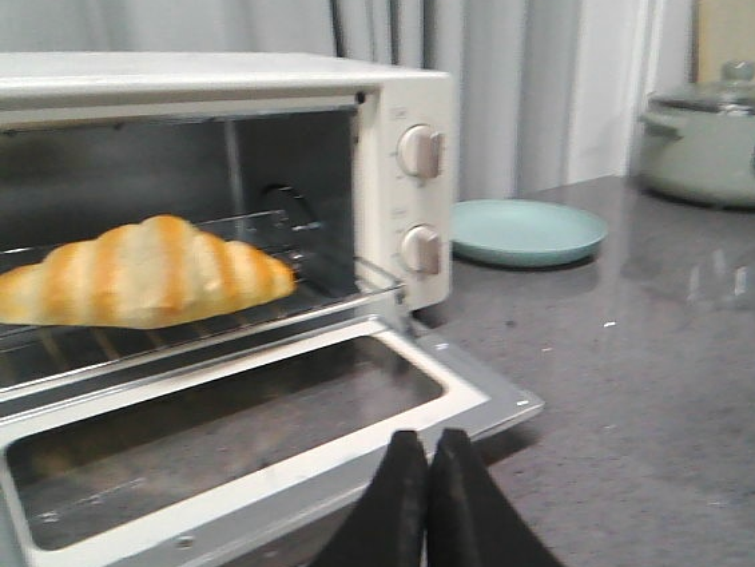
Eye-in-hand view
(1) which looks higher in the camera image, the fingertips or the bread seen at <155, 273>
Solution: the bread seen at <155, 273>
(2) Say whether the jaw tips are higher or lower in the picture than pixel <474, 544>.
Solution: higher
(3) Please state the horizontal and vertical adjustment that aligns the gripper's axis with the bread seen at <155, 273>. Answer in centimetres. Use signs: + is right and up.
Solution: [-13.8, -4.1]
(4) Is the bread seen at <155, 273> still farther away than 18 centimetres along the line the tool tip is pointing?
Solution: yes
